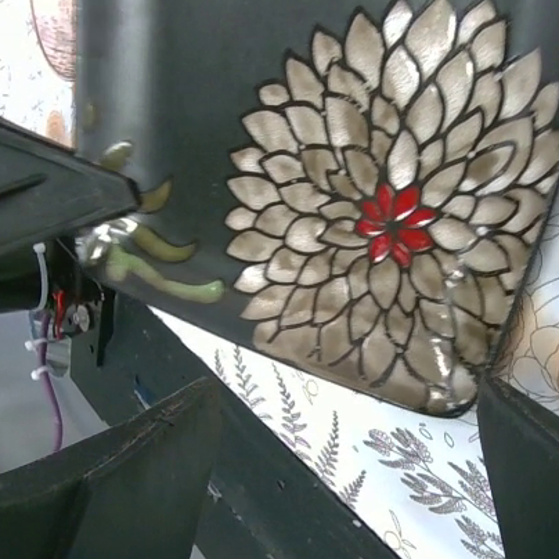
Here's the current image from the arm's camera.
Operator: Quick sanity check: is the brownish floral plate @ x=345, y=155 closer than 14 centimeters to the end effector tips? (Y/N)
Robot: Y.
